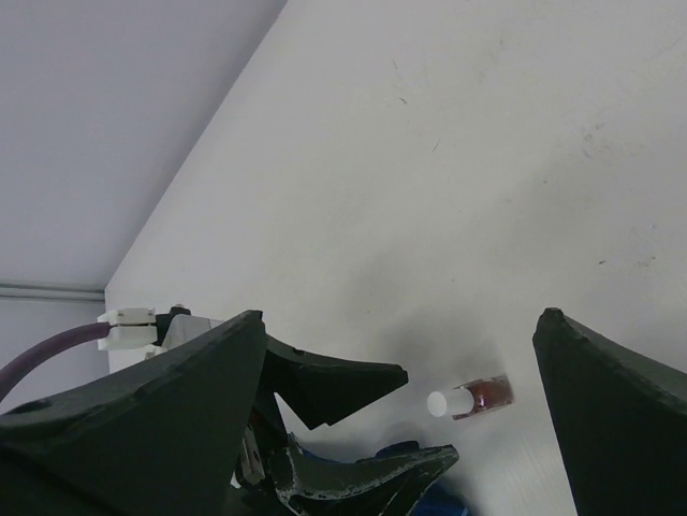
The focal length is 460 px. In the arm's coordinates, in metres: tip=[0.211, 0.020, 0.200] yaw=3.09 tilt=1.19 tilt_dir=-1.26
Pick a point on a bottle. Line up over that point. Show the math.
Bottle: at (479, 397)
Where the gripper would land: (607, 328)
Gap right in the picture ≈ -0.073 m
Gap up in the picture ≈ -0.043 m
Picture right, in the arm's axes = (cos(yaw), sin(yaw)) = (cos(3.09), sin(3.09)) = (-0.999, 0.052)
Picture up, in the arm's axes = (-sin(yaw), cos(yaw)) = (-0.052, -0.999)
Move = gap right * picture right + gap up * picture up = -0.073 * (-0.999, 0.052) + (-0.043) * (-0.052, -0.999) = (0.075, 0.039) m
Goal = tip + move = (0.211, 0.020) + (0.075, 0.039) = (0.286, 0.059) m
Distance to move = sqrt(0.075^2 + 0.039^2) = 0.085 m
Lined up to begin with (within 0.02 m)? 0.085 >= 0.02, so no
